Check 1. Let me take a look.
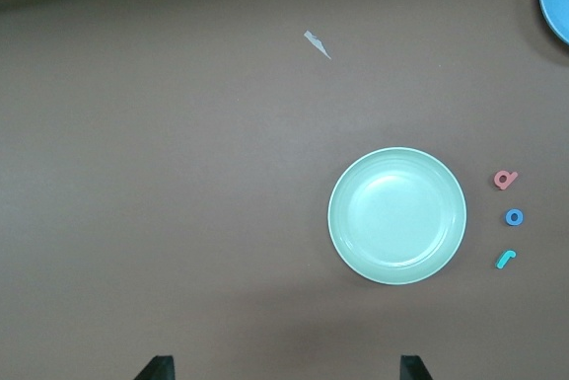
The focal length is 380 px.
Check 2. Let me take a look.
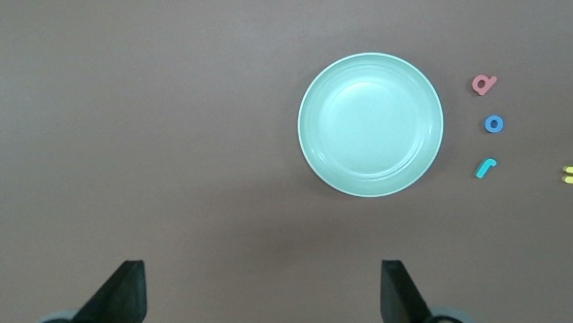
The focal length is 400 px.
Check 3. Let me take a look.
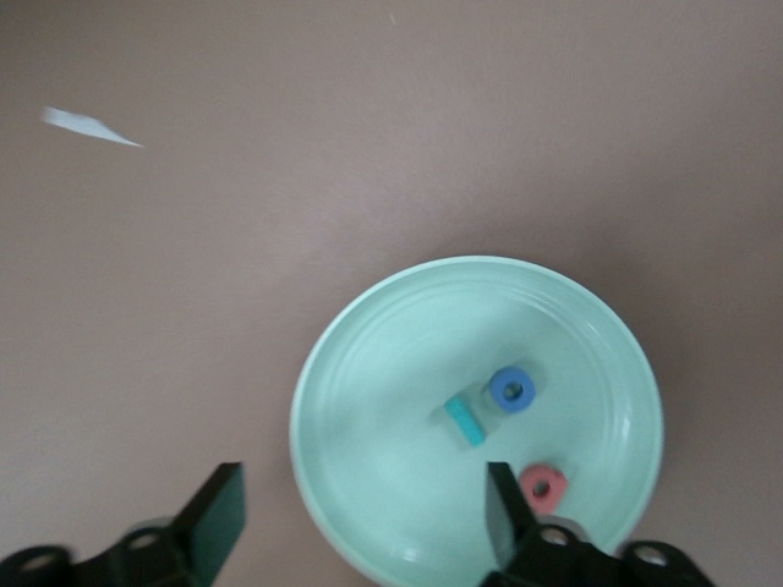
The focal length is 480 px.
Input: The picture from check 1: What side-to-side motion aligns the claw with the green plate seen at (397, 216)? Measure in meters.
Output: right 0.135
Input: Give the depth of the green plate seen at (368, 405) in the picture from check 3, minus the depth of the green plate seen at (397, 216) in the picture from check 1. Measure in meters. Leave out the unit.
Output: -0.291
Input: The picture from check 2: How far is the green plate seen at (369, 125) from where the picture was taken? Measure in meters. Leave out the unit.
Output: 0.562
